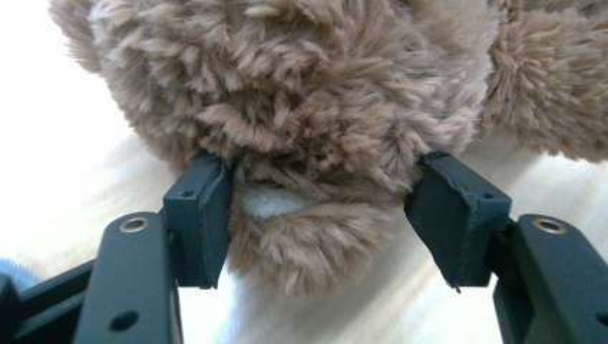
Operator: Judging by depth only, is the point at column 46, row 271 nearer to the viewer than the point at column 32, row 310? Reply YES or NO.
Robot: NO
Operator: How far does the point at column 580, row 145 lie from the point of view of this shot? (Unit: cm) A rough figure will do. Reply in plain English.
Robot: Looking through the camera, the point at column 580, row 145 is about 11 cm away.
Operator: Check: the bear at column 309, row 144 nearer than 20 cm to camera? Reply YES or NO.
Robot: YES
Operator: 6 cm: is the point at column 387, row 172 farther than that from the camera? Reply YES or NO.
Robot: YES
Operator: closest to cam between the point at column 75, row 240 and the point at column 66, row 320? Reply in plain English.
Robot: When the point at column 75, row 240 and the point at column 66, row 320 are compared by distance to the camera, the closer is the point at column 66, row 320.
